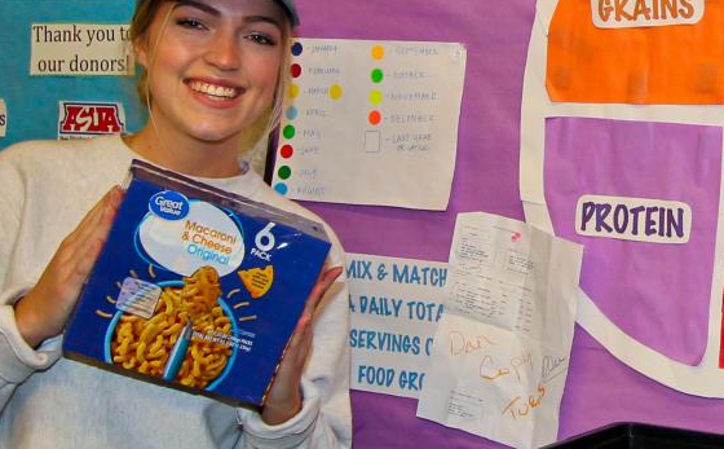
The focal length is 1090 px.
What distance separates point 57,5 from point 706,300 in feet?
4.12

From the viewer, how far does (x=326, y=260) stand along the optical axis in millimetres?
1257

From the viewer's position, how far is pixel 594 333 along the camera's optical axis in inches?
57.8

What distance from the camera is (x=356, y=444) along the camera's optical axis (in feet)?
5.50

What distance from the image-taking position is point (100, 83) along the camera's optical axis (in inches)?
76.8

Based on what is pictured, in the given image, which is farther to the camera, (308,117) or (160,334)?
(308,117)

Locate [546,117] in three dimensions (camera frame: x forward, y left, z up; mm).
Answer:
(1510, -257, 150)

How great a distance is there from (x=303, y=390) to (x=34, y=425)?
307mm

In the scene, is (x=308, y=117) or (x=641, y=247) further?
(x=308, y=117)

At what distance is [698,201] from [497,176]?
0.29 m

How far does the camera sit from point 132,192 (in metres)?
1.11

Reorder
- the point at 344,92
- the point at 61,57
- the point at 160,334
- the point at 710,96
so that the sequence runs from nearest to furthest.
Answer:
the point at 160,334
the point at 710,96
the point at 344,92
the point at 61,57

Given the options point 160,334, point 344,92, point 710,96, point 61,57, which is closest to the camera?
point 160,334

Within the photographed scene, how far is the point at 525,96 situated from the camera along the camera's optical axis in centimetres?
152

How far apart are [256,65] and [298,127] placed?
1.23 feet

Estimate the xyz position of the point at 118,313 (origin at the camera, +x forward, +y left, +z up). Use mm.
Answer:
(1137, 251, -92)

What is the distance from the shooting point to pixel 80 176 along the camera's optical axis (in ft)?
4.35

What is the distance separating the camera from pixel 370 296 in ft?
5.42

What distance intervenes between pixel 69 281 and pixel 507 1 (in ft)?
2.44

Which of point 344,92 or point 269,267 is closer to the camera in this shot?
point 269,267

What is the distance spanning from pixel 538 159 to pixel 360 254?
0.32 meters

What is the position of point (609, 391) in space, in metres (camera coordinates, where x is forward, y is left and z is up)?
(1.46, -0.33, -0.23)

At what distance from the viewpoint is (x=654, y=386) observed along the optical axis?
1428mm
